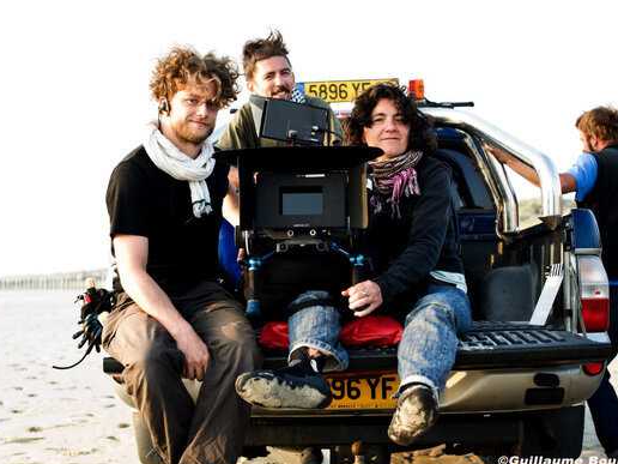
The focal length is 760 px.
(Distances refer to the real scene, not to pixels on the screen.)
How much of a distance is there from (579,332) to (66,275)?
57.8m

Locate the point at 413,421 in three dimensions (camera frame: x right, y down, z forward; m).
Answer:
(0.39, 0.70, 2.79)

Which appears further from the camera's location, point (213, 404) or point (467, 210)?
point (467, 210)

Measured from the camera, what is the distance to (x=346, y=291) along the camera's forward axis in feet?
10.8

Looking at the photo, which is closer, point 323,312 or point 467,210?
point 323,312

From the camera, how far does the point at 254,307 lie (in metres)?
3.37

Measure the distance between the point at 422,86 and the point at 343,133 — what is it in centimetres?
111

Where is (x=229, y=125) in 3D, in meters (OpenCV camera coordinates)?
(-0.48, -0.64, 4.56)

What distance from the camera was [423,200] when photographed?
3.63 metres

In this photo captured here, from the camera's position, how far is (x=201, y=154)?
3476 millimetres

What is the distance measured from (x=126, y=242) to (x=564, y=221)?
2082mm

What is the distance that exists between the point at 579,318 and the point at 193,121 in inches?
79.2

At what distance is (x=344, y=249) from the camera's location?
3.43 m

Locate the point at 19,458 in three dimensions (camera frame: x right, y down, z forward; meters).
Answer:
(-1.79, 1.40, 4.67)

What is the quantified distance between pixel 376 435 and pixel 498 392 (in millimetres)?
555

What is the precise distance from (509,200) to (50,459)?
341 cm

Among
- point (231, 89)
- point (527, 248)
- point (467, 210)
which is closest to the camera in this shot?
point (231, 89)

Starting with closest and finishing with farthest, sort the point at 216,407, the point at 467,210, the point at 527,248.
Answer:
1. the point at 216,407
2. the point at 527,248
3. the point at 467,210

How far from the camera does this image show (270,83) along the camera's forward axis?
469cm

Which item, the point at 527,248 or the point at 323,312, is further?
the point at 527,248

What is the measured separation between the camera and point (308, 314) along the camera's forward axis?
3.26 metres

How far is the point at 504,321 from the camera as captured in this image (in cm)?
440

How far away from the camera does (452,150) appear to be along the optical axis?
5509 mm
